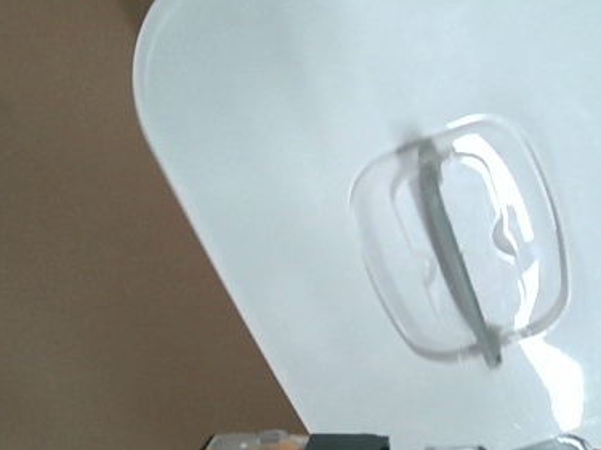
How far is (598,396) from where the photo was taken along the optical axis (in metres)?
0.331

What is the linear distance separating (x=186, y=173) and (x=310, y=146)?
0.192ft

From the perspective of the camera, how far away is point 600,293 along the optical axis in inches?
12.18

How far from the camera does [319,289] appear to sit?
0.318m

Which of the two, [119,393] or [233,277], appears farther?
[119,393]

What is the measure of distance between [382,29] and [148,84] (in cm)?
10.4

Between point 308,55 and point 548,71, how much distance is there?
4.19 inches

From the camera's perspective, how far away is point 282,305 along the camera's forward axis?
32.2cm

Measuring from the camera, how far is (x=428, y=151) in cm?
28.8

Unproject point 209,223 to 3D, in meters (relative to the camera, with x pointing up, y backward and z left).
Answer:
(0.000, -0.308, 0.043)

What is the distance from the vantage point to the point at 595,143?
281mm

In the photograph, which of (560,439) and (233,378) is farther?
(233,378)

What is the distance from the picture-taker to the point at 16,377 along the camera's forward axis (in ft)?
1.750

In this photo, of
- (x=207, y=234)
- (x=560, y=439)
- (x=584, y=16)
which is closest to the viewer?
(x=584, y=16)

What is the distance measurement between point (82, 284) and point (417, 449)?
28.9cm

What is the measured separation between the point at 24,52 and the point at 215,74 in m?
0.216

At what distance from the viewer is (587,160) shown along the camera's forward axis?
0.284 m

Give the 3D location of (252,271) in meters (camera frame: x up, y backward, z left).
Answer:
(-0.024, -0.316, 0.023)

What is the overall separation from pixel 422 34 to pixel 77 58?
26.1 centimetres

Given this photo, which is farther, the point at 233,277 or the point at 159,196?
the point at 159,196

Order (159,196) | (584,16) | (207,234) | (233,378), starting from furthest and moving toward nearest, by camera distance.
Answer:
(233,378) > (159,196) > (207,234) > (584,16)

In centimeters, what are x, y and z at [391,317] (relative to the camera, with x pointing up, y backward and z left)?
(-4.9, -32.3, -4.8)

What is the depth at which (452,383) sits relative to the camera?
0.335 metres
